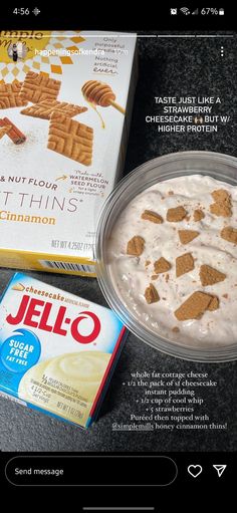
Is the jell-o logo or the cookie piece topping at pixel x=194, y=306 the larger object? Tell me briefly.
The jell-o logo is bigger.
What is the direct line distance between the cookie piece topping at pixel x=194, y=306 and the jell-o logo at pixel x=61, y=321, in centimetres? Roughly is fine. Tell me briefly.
10cm or so.
